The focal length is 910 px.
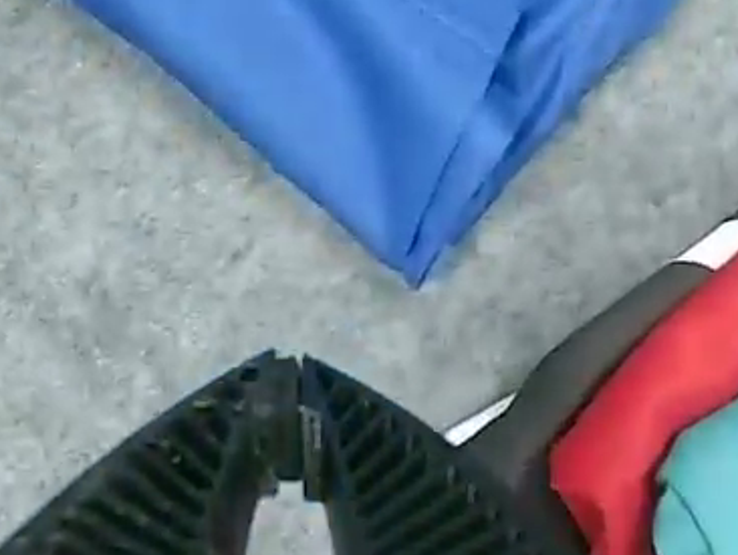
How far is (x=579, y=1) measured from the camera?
0.818 feet

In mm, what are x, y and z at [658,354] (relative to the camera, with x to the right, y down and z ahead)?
(74, 20, 237)

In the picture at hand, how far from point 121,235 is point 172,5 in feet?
0.21

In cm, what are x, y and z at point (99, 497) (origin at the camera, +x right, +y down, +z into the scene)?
(-2.9, 2.4, 10.0)

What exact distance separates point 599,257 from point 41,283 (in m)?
0.17

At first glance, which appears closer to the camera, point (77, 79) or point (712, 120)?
point (77, 79)

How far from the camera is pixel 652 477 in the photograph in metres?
0.22

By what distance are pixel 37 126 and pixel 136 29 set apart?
37 millimetres

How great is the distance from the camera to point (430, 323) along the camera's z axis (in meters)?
0.28

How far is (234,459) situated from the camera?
111 millimetres

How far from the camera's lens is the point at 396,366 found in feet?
0.93

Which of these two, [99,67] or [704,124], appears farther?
[704,124]

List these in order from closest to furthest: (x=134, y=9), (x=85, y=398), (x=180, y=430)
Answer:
(x=180, y=430)
(x=134, y=9)
(x=85, y=398)

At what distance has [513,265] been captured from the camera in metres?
0.28

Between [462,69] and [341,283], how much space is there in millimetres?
72

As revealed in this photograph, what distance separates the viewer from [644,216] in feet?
0.93

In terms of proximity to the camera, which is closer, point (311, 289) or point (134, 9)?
point (134, 9)

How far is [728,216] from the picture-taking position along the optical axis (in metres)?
0.28

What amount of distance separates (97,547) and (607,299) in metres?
0.22

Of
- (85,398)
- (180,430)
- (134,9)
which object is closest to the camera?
(180,430)

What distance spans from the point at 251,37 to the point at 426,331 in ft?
0.34

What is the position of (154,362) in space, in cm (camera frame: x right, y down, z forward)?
(-6.3, 2.5, 26.8)

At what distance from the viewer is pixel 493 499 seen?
0.10m
